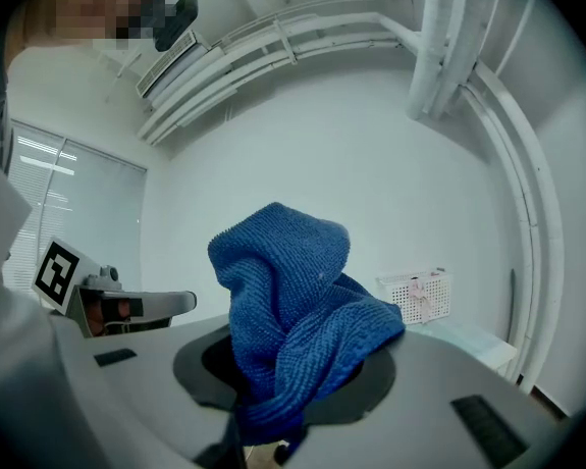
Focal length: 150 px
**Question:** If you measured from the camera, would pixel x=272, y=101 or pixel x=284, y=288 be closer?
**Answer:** Pixel x=284, y=288

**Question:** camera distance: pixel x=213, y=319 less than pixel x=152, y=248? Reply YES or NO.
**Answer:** YES

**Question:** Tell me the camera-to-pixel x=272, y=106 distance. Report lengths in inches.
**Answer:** Roughly 46.2 inches

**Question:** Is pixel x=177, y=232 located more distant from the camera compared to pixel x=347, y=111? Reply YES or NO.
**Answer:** YES

